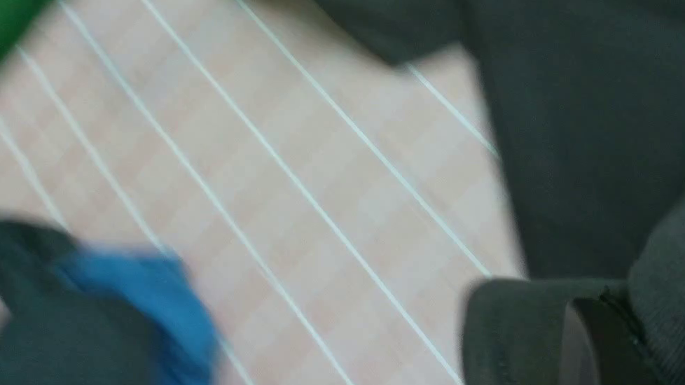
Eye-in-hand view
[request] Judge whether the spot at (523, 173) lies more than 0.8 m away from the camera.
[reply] no
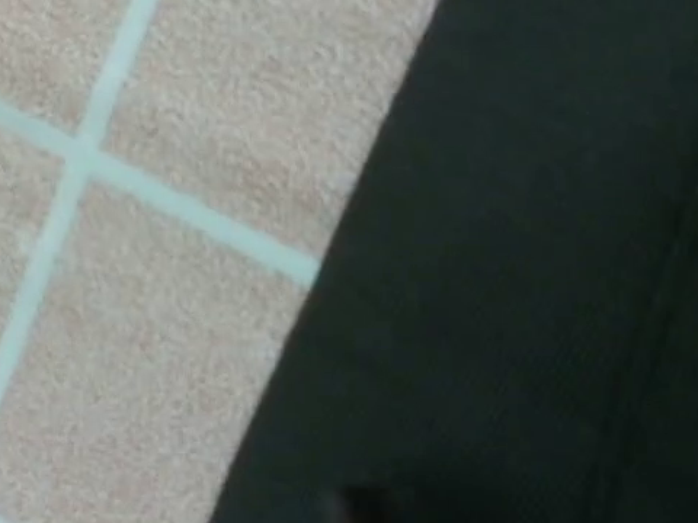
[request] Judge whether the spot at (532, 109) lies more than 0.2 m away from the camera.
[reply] no
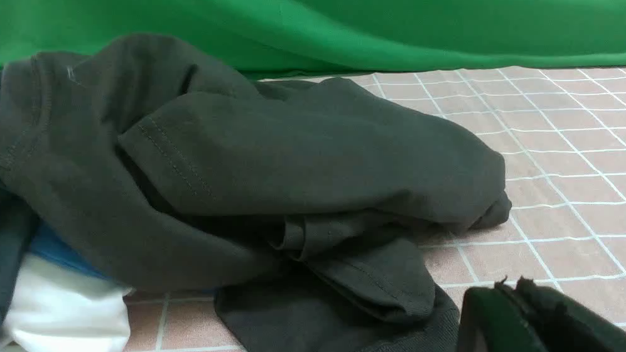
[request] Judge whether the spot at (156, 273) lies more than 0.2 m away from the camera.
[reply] yes
